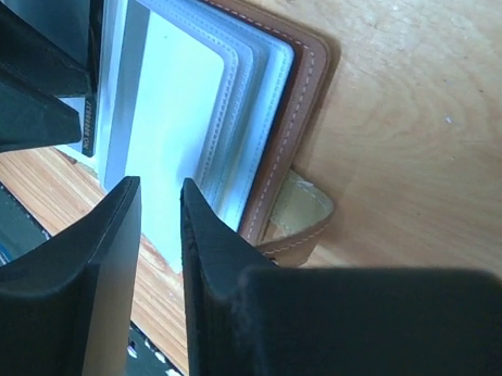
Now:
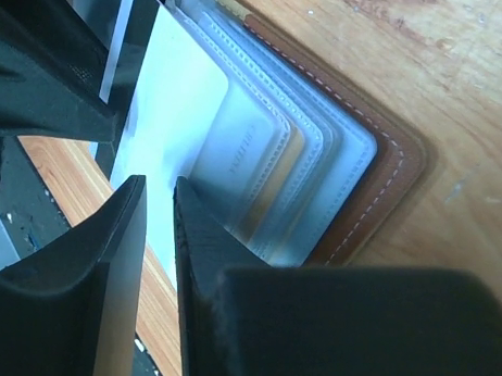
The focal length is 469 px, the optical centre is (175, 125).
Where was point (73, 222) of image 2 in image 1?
[22, 198]
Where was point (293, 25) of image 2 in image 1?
out of view
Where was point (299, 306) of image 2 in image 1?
on the gripper
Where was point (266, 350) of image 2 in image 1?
on the gripper
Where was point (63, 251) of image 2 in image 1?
on the gripper
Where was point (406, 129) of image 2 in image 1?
out of view
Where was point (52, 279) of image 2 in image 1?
on the gripper
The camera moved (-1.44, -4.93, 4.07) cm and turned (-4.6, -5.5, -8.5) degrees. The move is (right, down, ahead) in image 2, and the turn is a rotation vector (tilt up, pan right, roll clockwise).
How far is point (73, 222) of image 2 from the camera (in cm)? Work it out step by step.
In image 1: (22, 198)
Lens distortion: small
Without the rotation = (22, 198) rotated by (4.6, 5.5, 8.5) degrees = (65, 139)
Shift in y = 139 - 222 = -83 px
Pixels from centre = 139 - 125 = 14 px
Depth = (focal length * move down - pixels from centre * move ahead) / shift = (469 * (-4.93) - 14 * 4.07) / (-83) = (-2312.17 - 56.98) / (-83) = -2369.15 / (-83) = 28.5 cm
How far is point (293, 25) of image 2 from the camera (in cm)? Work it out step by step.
In image 1: out of view, so can't triangulate
Depth by eye: about 11.7 cm
